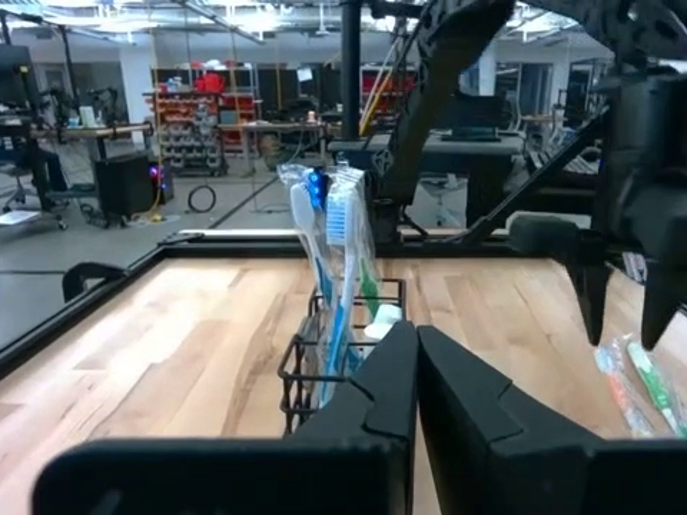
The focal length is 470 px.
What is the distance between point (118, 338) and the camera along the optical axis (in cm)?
54.4

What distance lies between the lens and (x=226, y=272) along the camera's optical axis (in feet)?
2.372

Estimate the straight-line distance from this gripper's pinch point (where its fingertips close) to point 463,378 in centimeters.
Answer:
3.4

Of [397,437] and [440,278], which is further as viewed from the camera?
[440,278]

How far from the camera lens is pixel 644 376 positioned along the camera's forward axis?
1.370 feet

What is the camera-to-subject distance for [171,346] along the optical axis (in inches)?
20.53

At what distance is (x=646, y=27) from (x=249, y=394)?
1.398ft

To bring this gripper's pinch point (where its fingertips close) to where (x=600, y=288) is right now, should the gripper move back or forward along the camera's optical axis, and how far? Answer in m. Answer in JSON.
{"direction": "forward", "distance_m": 0.237}

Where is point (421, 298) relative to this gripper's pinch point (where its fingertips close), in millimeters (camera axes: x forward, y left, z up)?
(502, -87, -34)

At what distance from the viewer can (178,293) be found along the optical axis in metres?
0.654

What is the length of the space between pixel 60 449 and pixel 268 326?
0.230 meters

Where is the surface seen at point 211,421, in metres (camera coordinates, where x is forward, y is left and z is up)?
(0.411, 0.115, -0.144)

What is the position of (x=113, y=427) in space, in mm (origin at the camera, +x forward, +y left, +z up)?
(409, 197, -146)

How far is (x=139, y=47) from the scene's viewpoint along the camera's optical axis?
161.07 inches

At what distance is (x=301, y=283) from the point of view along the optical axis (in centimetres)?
66.7

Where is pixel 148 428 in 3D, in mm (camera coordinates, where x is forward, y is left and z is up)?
(408, 168, -148)

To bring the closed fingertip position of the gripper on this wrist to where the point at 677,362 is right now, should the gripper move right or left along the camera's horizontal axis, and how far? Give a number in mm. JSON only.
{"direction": "right", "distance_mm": 317}

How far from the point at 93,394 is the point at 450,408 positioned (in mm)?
468

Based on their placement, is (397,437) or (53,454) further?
(53,454)

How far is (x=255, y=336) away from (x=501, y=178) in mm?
773

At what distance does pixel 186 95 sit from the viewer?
416.3 centimetres

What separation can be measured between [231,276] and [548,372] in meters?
0.461

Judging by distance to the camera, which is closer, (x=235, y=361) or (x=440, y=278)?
(x=235, y=361)

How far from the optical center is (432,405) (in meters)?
0.084

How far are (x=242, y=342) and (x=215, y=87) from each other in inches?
162.21

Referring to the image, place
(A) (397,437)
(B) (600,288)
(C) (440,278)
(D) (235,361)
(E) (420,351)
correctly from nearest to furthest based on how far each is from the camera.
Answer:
1. (A) (397,437)
2. (E) (420,351)
3. (B) (600,288)
4. (D) (235,361)
5. (C) (440,278)

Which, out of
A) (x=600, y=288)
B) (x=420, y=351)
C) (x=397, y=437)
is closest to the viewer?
(x=397, y=437)
